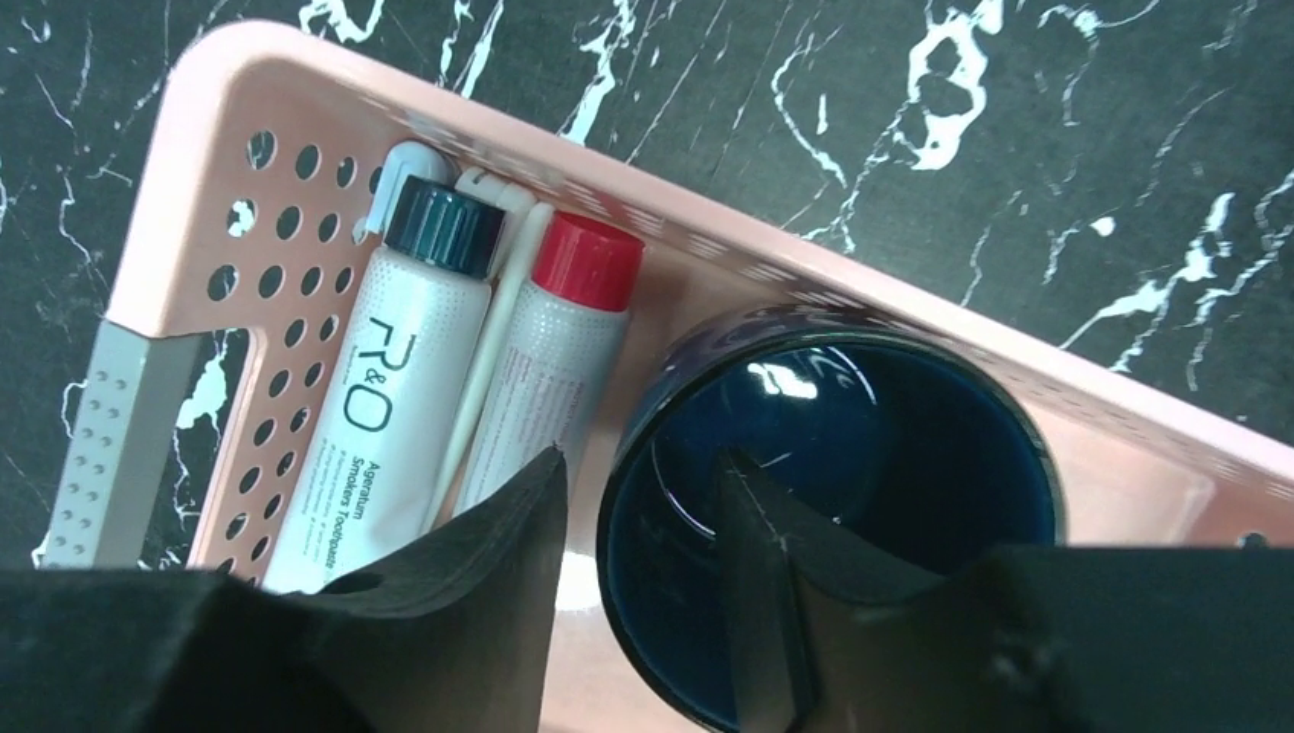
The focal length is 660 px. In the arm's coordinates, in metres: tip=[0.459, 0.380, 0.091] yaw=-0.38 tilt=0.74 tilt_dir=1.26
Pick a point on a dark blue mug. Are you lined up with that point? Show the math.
Dark blue mug: at (855, 443)
Where the gripper would land if it went straight down: (613, 451)
Gap right in the image ≈ 0.066 m
Gap up in the image ≈ -0.010 m
Image right, in the arm's axes = (cos(yaw), sin(yaw)) = (cos(-0.38), sin(-0.38)) = (0.929, -0.371)
Image up, in the arm's axes = (-sin(yaw), cos(yaw)) = (0.371, 0.929)
Move = gap right × image right + gap up × image up = 0.066 × (0.929, -0.371) + (-0.010) × (0.371, 0.929) = (0.058, -0.034) m
Target = tip + move = (0.459, 0.380) + (0.058, -0.034) = (0.517, 0.346) m
Length of the move = √(0.058² + (-0.034)²) = 0.067 m
Lined up (within 0.02 m)? 0.067 ≥ 0.02, so no
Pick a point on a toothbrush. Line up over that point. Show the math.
Toothbrush: at (486, 367)
Where the gripper would land if it went straight down: (613, 451)
Gap right in the image ≈ -0.038 m
Gap up in the image ≈ 0.015 m
Image right, in the arm's axes = (cos(yaw), sin(yaw)) = (cos(-0.38), sin(-0.38)) = (0.929, -0.371)
Image up, in the arm's axes = (-sin(yaw), cos(yaw)) = (0.371, 0.929)
Move = gap right × image right + gap up × image up = -0.038 × (0.929, -0.371) + 0.015 × (0.371, 0.929) = (-0.030, 0.028) m
Target = tip + move = (0.459, 0.380) + (-0.030, 0.028) = (0.429, 0.408) m
Length of the move = √((-0.030)² + 0.028²) = 0.041 m
Lined up before the move (within 0.02 m)? 0.041 ≥ 0.02, so no
